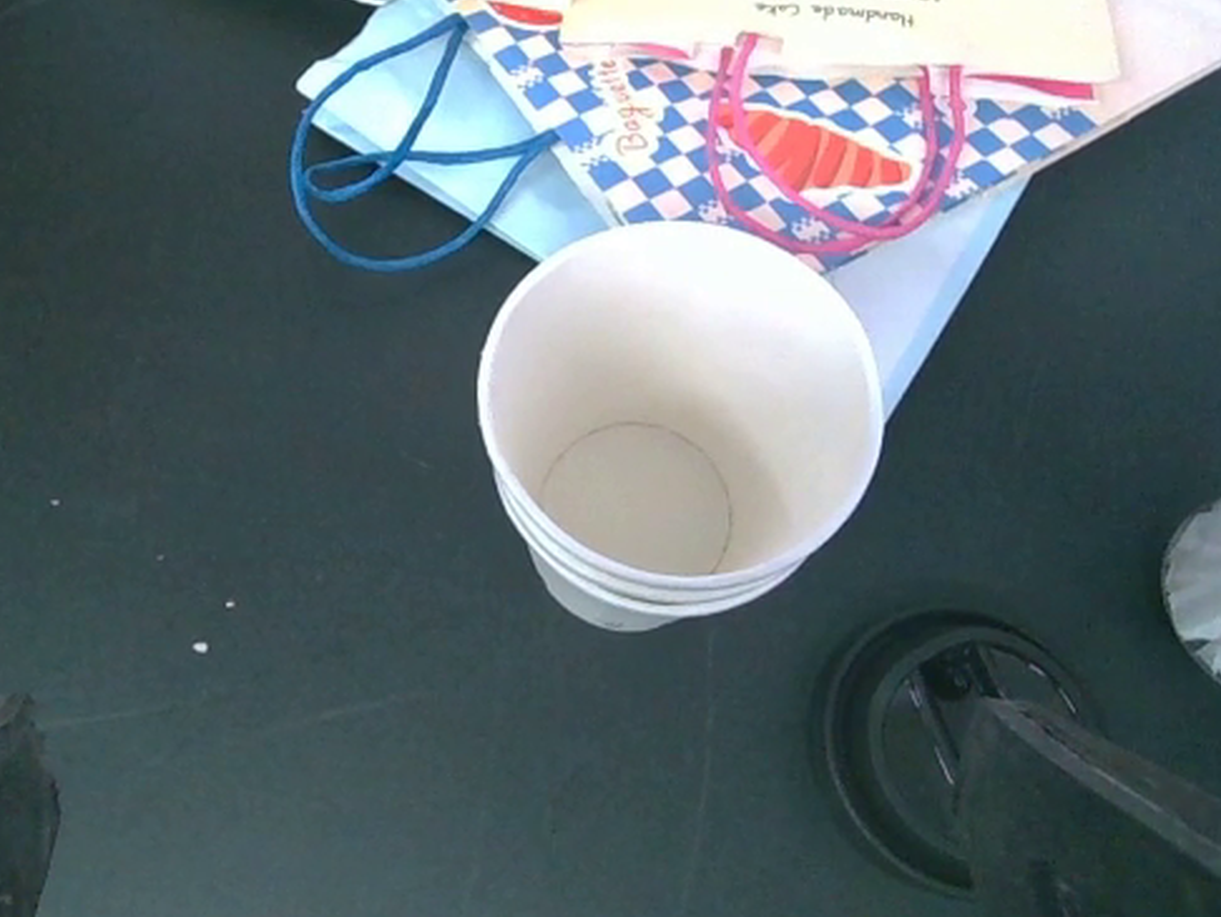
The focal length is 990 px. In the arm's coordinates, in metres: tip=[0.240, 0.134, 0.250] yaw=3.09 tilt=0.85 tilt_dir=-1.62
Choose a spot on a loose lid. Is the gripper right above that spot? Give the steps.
Loose lid: at (928, 744)
Where the gripper would land: (506, 803)
Offset right in the picture ≈ 0.128 m
Offset up in the picture ≈ 0.017 m
Picture right, in the arm's axes = (cos(yaw), sin(yaw)) = (cos(3.09), sin(3.09)) = (-0.999, 0.052)
Picture up, in the arm's axes = (-sin(yaw), cos(yaw)) = (-0.052, -0.999)
Move = offset right × picture right + offset up × picture up = 0.128 × (-0.999, 0.052) + 0.017 × (-0.052, -0.999) = (-0.129, -0.010) m
Goal = tip + move = (0.240, 0.134) + (-0.129, -0.010) = (0.111, 0.124) m
Length of the move = √((-0.129)² + (-0.010)²) = 0.129 m
Lined up (within 0.02 m)? 0.129 ≥ 0.02, so no
